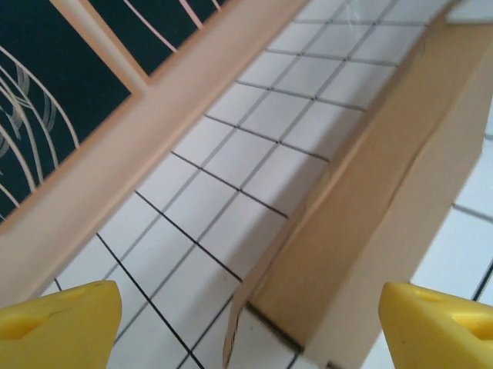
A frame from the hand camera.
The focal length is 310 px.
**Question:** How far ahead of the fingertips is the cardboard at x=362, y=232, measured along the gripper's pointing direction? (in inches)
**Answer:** approximately 3.2 inches

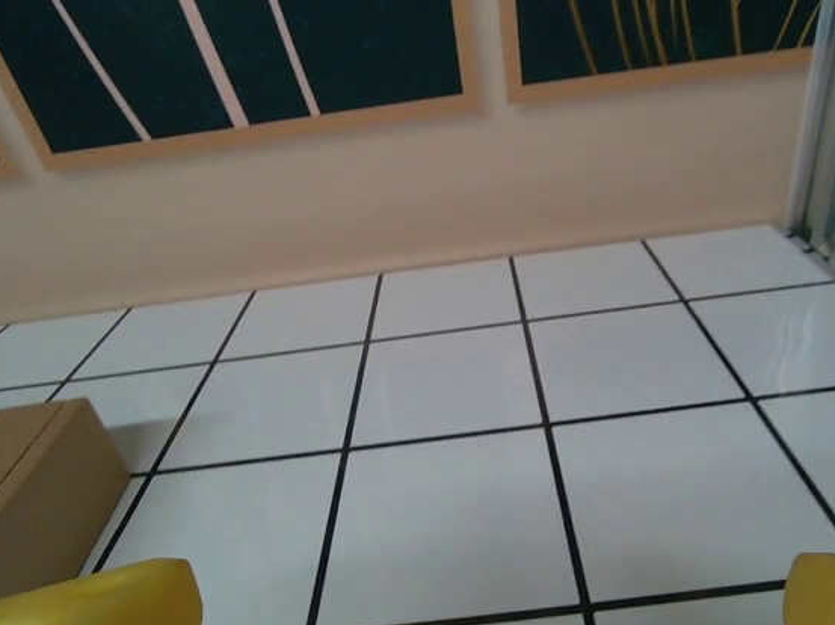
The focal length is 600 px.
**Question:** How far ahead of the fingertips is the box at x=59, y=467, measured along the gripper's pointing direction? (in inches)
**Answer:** approximately 5.3 inches

